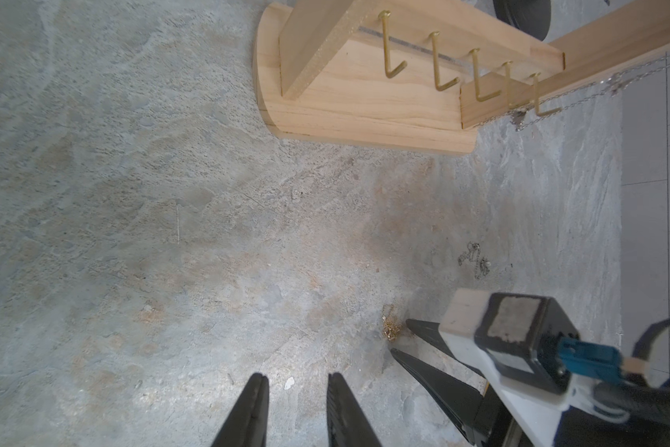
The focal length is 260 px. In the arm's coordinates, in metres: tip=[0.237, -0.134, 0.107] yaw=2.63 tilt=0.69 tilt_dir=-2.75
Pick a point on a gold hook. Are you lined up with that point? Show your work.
Gold hook: at (386, 13)
Where the gripper would land if lowered straight down: (234, 317)
Gap right in the picture ≈ 0.056 m
Gap up in the picture ≈ 0.159 m
Picture right, in the arm's axes = (cos(yaw), sin(yaw)) = (cos(2.63), sin(2.63)) = (-0.872, 0.490)
Picture up, in the arm's axes = (-sin(yaw), cos(yaw)) = (-0.490, -0.872)
Move = gap right * picture right + gap up * picture up = 0.056 * (-0.872, 0.490) + 0.159 * (-0.490, -0.872) = (-0.127, -0.111) m
New position = tip + move = (0.237, -0.134) + (-0.127, -0.111) = (0.110, -0.245) m
Length of the move = sqrt((-0.127)^2 + (-0.111)^2) = 0.169 m
Lined up (within 0.02 m)? 0.169 >= 0.02, so no
